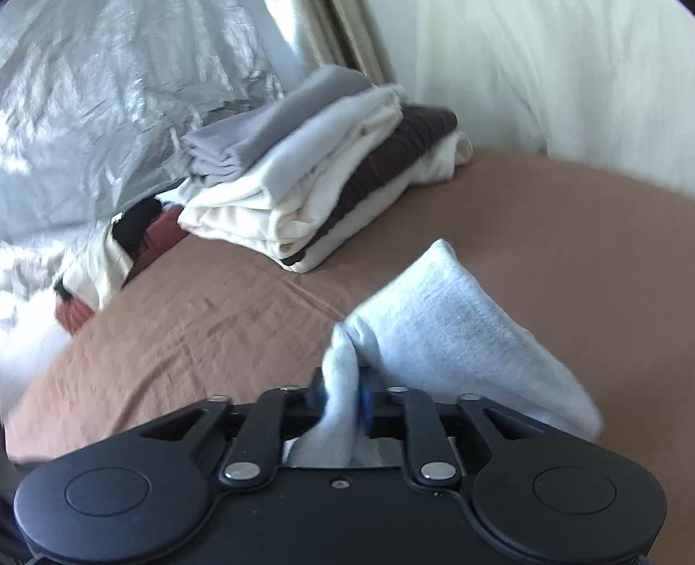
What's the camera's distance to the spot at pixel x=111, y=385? 38.7 centimetres.
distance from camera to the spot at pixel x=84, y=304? 58.9 centimetres.
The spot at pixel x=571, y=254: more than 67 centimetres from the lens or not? No.
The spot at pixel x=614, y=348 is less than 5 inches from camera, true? No.
